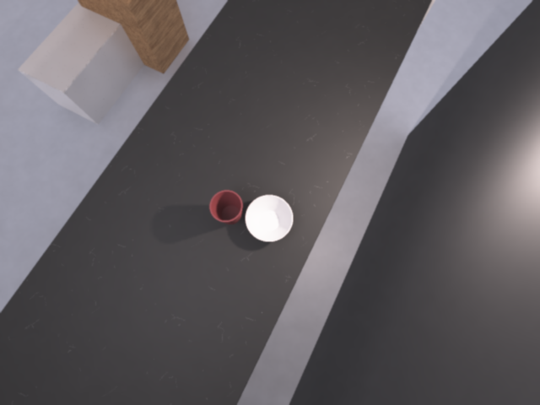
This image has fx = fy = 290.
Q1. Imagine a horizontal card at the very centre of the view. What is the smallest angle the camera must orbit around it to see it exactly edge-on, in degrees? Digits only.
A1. 74

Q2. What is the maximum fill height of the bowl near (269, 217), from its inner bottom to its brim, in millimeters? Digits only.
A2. 36

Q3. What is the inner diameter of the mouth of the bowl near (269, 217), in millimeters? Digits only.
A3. 120

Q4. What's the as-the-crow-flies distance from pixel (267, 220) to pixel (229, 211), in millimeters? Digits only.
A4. 110

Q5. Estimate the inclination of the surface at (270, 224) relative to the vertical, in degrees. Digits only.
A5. 90

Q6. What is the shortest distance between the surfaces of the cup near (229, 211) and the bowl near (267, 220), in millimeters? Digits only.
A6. 12

